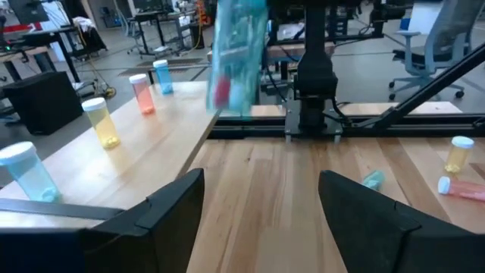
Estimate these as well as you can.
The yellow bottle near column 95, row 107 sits 26.7 cm from the gripper's fingertips.
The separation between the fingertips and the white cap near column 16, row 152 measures 22.8 cm.
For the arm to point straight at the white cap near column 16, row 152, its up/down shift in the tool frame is 2.7 cm down.
